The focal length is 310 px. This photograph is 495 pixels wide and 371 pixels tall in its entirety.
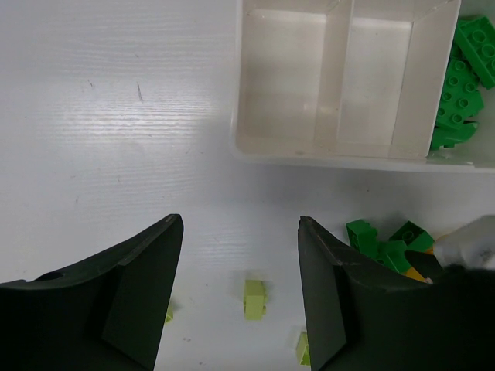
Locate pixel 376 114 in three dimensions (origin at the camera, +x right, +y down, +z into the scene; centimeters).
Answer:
(13.5, -7.8, 31.8)

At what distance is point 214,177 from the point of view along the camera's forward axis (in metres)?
0.324

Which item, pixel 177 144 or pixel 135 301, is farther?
pixel 177 144

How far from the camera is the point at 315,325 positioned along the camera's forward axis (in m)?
0.099

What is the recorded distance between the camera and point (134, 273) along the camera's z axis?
9.1 centimetres

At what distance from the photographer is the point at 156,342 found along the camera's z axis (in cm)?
11.1

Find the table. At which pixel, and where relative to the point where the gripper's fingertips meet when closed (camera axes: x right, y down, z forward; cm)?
(240, 219), offset (-0.1, 1.8, 19.0)

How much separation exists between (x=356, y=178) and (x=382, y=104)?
8.1 cm

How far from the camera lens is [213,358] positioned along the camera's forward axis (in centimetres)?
38.5

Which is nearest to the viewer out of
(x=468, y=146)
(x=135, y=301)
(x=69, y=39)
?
(x=135, y=301)

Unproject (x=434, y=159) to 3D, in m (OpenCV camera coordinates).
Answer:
(0.165, -0.025, 0.266)

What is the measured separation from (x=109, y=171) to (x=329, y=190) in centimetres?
23.7

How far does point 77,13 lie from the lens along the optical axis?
275 mm

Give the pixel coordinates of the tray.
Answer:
(332, 151)

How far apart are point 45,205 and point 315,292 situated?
1.054 ft

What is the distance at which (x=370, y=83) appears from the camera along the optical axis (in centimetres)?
30.9

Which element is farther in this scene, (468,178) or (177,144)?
(468,178)

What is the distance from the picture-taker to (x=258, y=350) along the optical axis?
387 mm

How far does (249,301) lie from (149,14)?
0.306m
